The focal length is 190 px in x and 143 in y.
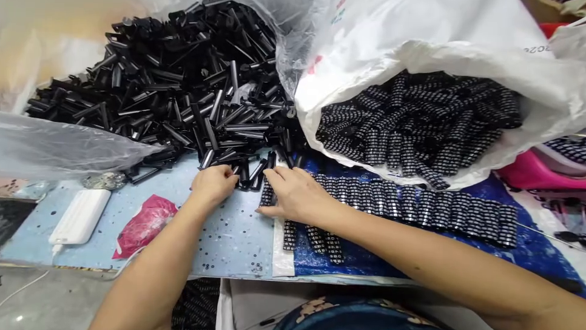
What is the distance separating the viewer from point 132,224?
0.283 metres

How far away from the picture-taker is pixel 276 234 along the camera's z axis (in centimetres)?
33.4

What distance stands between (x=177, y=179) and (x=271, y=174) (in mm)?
241

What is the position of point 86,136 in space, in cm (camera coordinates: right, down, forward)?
(-39.9, -7.6, 30.3)

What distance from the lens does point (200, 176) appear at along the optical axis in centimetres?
32.6

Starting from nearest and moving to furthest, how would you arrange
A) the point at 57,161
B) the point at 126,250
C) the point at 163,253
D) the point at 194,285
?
the point at 163,253 → the point at 126,250 → the point at 57,161 → the point at 194,285

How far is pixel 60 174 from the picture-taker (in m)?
0.322

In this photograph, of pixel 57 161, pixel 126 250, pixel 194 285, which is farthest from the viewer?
pixel 194 285

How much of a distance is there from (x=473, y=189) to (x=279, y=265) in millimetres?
426

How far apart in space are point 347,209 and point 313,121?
198mm

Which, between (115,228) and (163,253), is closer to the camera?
(163,253)

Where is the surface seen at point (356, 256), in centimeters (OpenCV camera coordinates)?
(10.4, 20.4, 32.9)

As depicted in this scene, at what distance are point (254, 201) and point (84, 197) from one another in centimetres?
37.7

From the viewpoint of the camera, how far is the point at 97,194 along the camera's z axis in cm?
33.9

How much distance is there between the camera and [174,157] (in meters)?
0.406

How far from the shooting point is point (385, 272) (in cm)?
31.7

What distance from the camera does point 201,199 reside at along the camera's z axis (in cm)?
28.1

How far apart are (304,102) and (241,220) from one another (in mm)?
340

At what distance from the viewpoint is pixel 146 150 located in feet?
1.274

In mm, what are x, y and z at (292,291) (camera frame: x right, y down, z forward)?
(0, 325, 348)

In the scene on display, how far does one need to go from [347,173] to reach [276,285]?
0.339m

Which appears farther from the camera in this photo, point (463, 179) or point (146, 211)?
point (463, 179)
